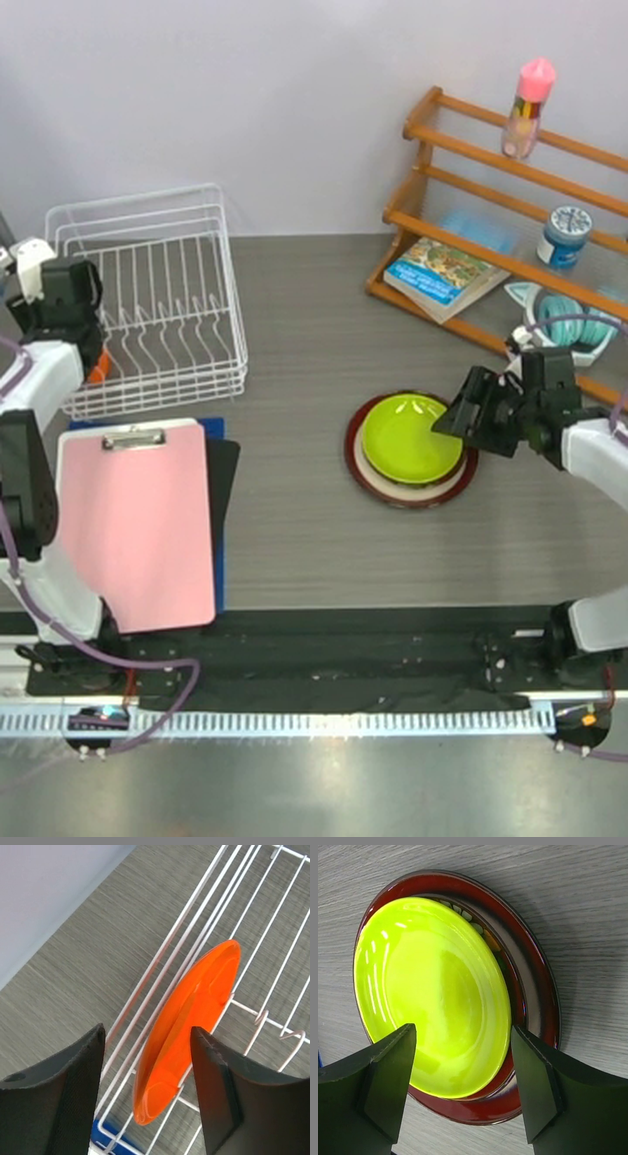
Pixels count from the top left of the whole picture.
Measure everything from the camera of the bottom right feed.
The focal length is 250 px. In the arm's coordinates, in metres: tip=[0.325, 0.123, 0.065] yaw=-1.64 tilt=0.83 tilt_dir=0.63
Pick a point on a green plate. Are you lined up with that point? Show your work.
Green plate: pixel (430, 994)
Where the gripper would land if lowered vertically: (479, 1021)
Offset right in the image: about -0.044 m
Offset up in the image: about 0.011 m
Image right, in the arm's axes = (cos(yaw), sin(yaw)) = (cos(-1.64), sin(-1.64)) = (-0.069, -0.998)
Image up, in the arm's axes = (-sin(yaw), cos(yaw)) = (0.998, -0.069)
Move = offset right * image right + offset up * image up = -0.044 * (-0.069, -0.998) + 0.011 * (0.998, -0.069) = (0.014, 0.043) m
New position = tip + move = (0.325, 0.123) + (0.014, 0.043) = (0.339, 0.166) m
Length of the move = sqrt(0.014^2 + 0.043^2) = 0.045 m
Lined up (within 0.02 m)? 0.045 >= 0.02, so no
